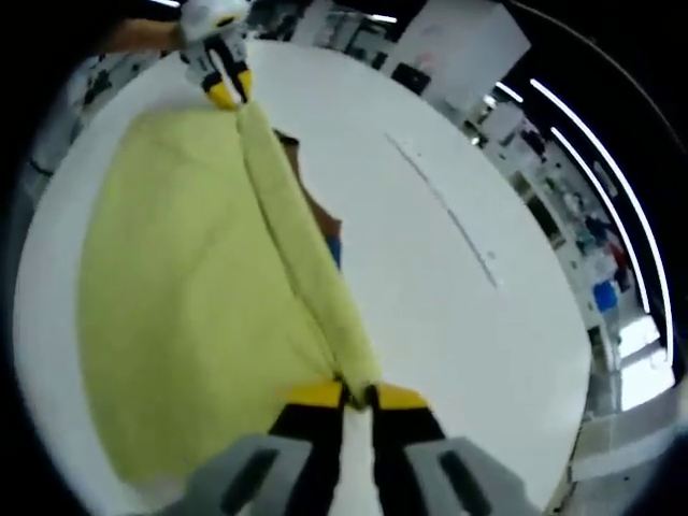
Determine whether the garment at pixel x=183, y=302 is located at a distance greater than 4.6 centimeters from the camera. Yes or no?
Yes.

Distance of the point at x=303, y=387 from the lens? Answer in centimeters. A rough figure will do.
Looks like 10 centimeters.

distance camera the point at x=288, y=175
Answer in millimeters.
Around 154 millimeters.

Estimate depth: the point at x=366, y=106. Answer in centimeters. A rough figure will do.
The camera is 38 centimeters from the point at x=366, y=106.

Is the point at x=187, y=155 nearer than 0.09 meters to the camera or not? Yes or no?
No.

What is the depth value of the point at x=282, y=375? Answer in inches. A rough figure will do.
I'd estimate 4 inches.

